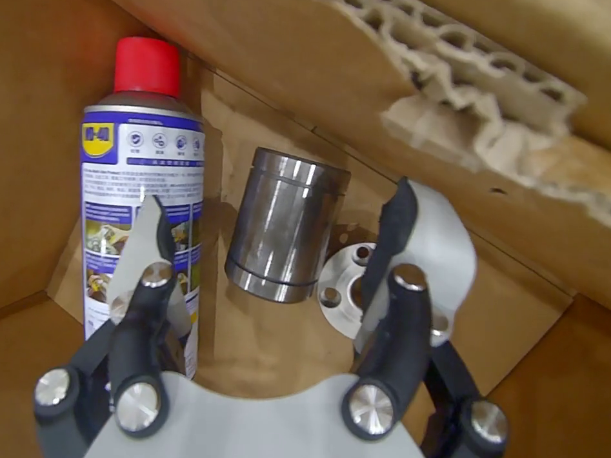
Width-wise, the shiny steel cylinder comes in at 1.9 in.
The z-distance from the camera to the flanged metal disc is 6.5 in.
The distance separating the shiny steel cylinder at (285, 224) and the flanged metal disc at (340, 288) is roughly 2.1 in.
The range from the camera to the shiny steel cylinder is 5.6 in.
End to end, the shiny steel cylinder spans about 2.7 in.
